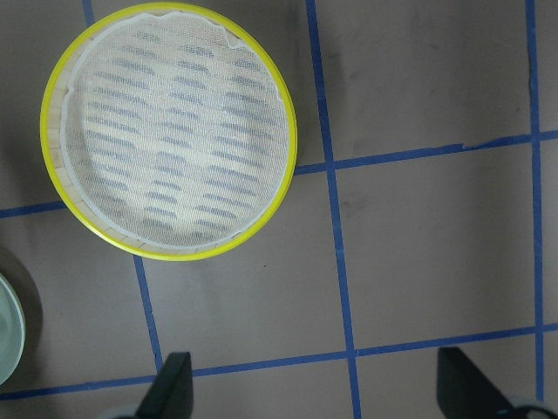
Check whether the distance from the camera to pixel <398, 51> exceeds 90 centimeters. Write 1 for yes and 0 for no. 0
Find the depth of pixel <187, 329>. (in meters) Its depth is about 0.505 meters.
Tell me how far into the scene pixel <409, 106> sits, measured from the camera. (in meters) Maybe 0.454 meters.
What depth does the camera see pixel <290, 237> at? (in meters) I'd estimate 0.483 meters.
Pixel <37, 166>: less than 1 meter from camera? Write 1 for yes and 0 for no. 1
